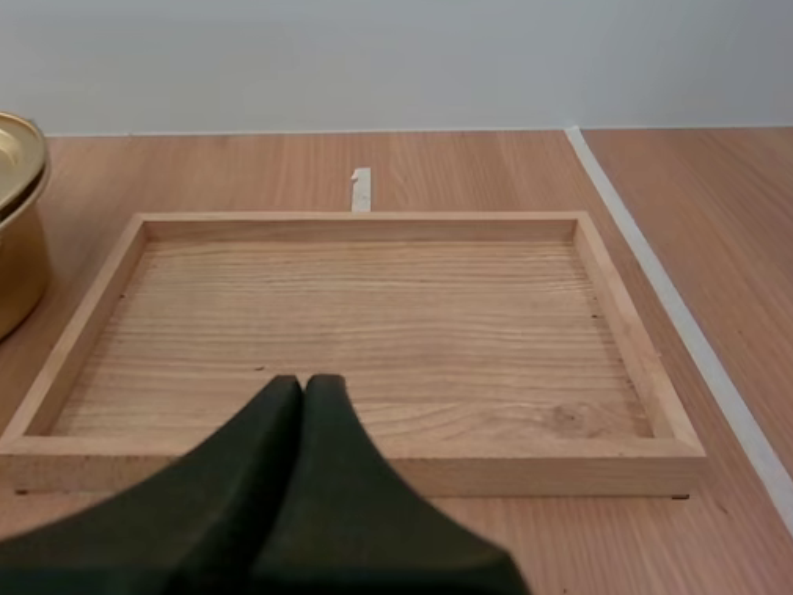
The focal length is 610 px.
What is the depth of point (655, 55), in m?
0.450
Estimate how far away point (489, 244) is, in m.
0.348
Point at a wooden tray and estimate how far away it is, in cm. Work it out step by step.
Position in the image: (484, 333)
Endpoints: (51, 354), (655, 354)
Span in the image = 655 - 51 = 604 px
Physical span ~ 26.1 cm
Depth = focal length * physical span / span in the image = 610 * 26.1 / 604 = 26.4 cm
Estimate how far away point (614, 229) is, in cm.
37.2
